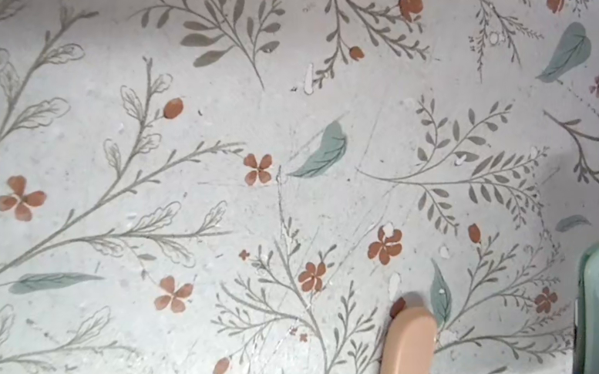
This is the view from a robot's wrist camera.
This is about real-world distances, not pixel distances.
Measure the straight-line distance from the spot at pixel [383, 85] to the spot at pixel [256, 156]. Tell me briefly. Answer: Estimated: 6.1cm.
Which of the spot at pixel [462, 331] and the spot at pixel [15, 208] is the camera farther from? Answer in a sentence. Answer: I think the spot at pixel [462, 331].
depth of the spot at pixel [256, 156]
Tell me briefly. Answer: 19.5cm from the camera.
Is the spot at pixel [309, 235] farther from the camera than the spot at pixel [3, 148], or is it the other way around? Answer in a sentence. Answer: That would be the spot at pixel [309, 235].
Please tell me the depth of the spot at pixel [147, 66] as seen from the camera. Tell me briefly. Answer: Roughly 17.4cm.
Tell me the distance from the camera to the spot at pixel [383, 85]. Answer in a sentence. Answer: I'd say 21.4cm.
